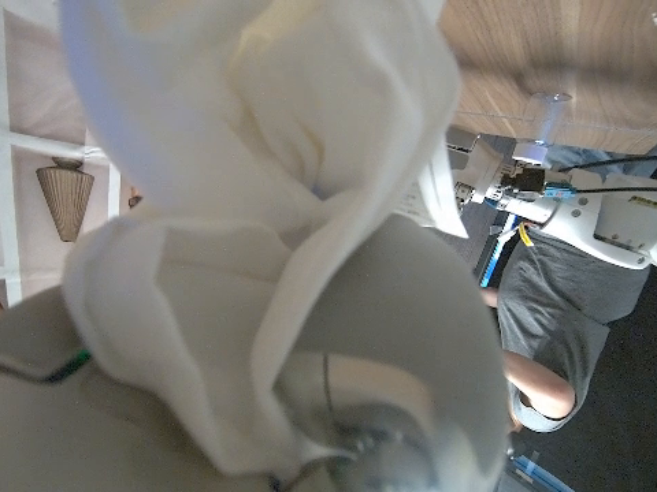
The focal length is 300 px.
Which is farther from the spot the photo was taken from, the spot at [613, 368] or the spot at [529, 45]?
spot at [613, 368]
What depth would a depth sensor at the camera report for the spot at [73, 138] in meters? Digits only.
0.45
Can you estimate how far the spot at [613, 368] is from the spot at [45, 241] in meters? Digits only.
2.02
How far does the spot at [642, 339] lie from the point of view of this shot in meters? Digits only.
1.36
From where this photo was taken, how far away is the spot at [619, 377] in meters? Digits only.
1.43
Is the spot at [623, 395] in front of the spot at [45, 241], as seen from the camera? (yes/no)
No.
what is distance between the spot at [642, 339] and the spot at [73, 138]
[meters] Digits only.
1.96
